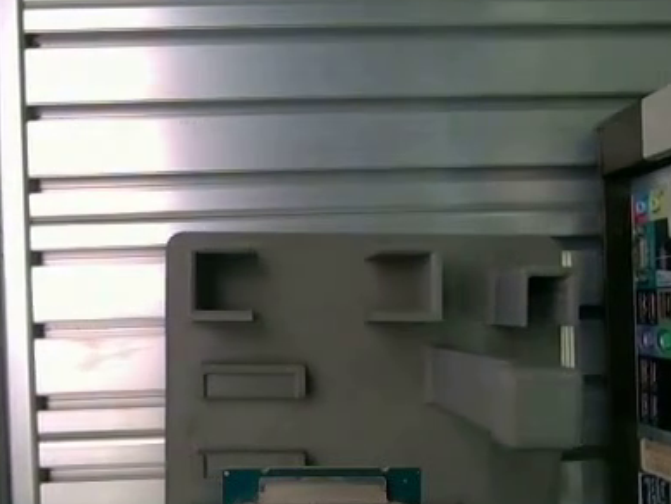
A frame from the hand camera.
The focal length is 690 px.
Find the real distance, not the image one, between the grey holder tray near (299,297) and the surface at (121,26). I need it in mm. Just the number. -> 178
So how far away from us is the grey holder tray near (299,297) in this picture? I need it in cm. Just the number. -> 37.1
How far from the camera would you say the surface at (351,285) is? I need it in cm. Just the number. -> 37.4
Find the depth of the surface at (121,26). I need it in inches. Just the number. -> 14.9
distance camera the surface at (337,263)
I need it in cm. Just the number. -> 37.5
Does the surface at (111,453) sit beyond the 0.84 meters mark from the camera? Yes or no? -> no
